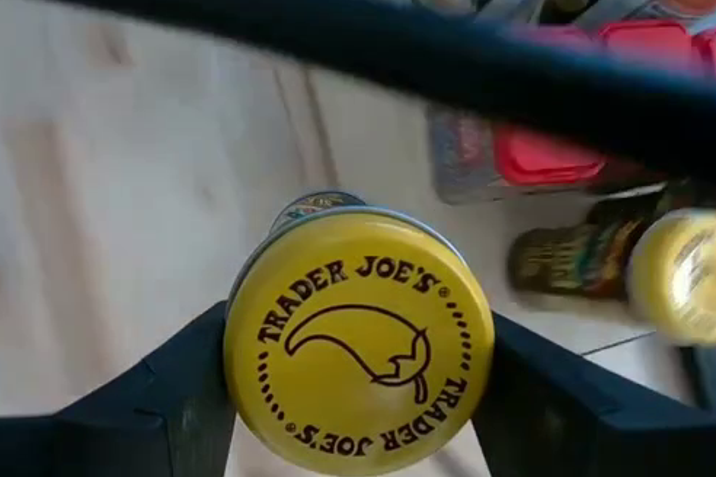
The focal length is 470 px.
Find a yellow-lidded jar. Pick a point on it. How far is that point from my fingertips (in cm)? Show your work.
Where the fingertips would meet: at (349, 321), depth ~ 10.9 cm
Yellow-lidded jar: at (358, 338), depth ~ 8.1 cm
Ahead = object depth - fingertip depth = 8.1 - 10.9 = -2.8 cm
Right of the fingertips ~ -0.1 cm
Down from the fingertips ~ -0.2 cm
Straight-line distance = sqrt(ahead**2 + right**2 + down**2) = sqrt((-2.8)**2 + (-0.1)**2 + (-0.2)**2) = 2.8 cm
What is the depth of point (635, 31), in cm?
20.6
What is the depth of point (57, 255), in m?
0.30
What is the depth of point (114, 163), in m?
0.30
